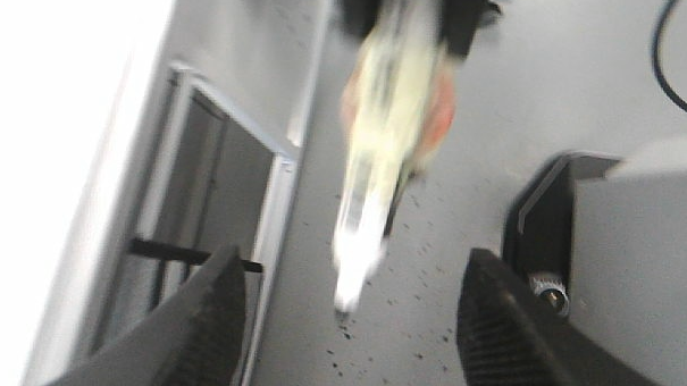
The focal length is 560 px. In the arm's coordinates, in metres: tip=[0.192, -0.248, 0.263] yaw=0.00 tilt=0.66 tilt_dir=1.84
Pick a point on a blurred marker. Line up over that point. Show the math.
Blurred marker: at (382, 139)
Going straight down, the gripper lands at: (368, 287)
Offset right in the image ≈ 0.005 m
Offset up in the image ≈ 0.032 m
Image right, in the arm's axes = (cos(yaw), sin(yaw)) = (cos(0.00), sin(0.00)) = (1.000, 0.000)
Image up, in the arm's axes = (-sin(yaw), cos(yaw)) = (0.000, 1.000)
Move = offset right * image right + offset up * image up = 0.005 * (1.000, 0.000) + 0.032 * (0.000, 1.000) = (0.005, 0.032) m
New position = tip + move = (0.192, -0.248) + (0.005, 0.032) = (0.197, -0.216) m
Distance to move = sqrt(0.005^2 + 0.032^2) = 0.032 m
Lined up before the move (within 0.02 m)? 0.032 >= 0.02, so no
